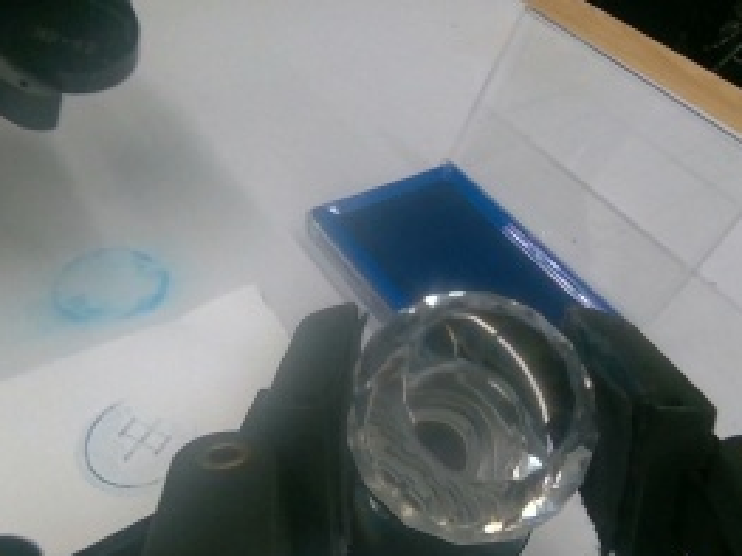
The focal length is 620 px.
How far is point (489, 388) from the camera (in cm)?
8.9
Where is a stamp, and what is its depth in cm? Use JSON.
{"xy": [472, 413], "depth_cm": 8.8}
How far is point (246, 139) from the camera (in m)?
0.348
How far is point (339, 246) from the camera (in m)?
0.281
